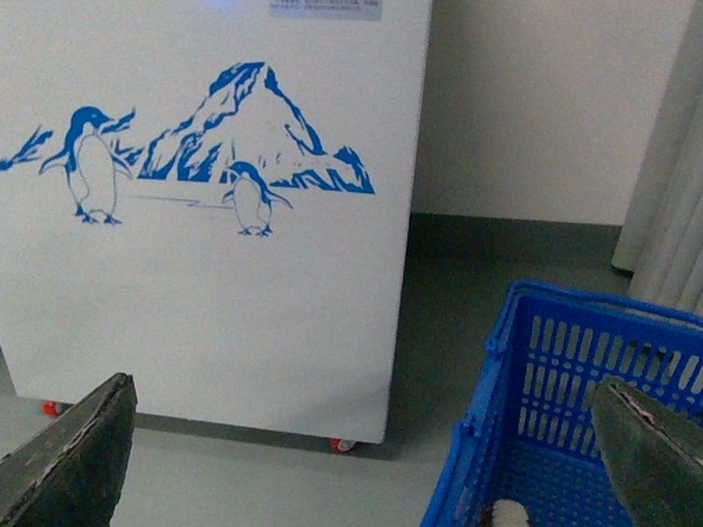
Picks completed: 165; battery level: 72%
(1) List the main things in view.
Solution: White cabinet with penguin artwork, blue crate, pale curtain, gripper fingers
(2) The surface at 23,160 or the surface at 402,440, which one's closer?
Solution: The surface at 23,160.
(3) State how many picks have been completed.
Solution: 165 picks
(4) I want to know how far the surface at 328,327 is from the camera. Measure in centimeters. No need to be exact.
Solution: 63 cm.
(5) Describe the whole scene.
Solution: A large white cabinet decorated with blue penguins and a mountain stands on a grey floor, with small red wheels under it. To its right is a blue slatted crate with a small, pale object inside, and a pale curtain hangs by the wall behind. Dark gripper fingers reach in from both sides of the view.
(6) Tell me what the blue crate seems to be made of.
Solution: It seems to be made of plastic.
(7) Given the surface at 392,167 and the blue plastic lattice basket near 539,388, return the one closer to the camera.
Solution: The surface at 392,167.
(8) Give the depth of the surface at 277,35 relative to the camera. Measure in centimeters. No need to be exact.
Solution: 48 cm.
